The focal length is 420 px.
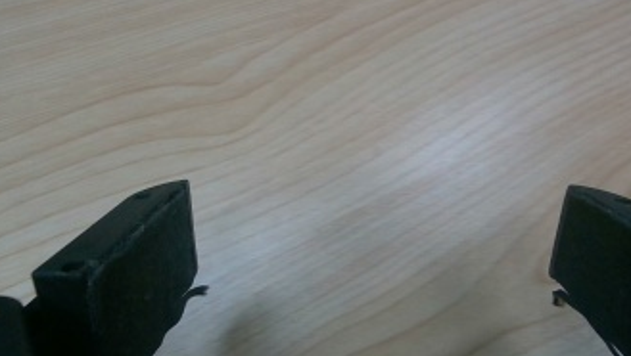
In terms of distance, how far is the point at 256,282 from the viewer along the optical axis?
0.385 feet

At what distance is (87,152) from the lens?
0.15 meters

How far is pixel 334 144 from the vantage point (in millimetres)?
143

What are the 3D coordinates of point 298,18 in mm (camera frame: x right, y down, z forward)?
(-7, -69, 182)

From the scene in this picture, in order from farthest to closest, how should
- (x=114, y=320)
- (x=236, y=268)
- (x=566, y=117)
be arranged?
1. (x=566, y=117)
2. (x=236, y=268)
3. (x=114, y=320)

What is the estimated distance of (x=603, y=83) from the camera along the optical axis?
0.15 m

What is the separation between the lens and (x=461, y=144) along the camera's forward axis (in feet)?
0.46

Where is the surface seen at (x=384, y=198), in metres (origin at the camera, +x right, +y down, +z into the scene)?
(0.022, 0.006, 0.130)

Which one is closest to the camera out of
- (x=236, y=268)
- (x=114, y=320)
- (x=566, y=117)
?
(x=114, y=320)

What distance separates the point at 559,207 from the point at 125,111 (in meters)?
0.15

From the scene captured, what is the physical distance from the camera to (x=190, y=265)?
0.09 meters

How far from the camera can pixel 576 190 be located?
0.09m

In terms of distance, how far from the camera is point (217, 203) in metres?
0.13

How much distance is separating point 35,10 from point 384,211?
182 mm

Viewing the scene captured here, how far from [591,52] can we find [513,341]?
12.5 centimetres

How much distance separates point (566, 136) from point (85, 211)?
0.529 feet

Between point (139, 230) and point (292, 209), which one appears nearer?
point (139, 230)

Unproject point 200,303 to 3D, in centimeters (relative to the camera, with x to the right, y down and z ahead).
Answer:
(-3.1, 3.5, 11.5)

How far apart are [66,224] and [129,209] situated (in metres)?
0.07

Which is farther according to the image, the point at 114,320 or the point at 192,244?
the point at 192,244

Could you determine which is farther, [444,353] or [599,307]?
[444,353]

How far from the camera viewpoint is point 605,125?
14.2 centimetres

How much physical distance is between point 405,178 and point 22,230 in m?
0.12
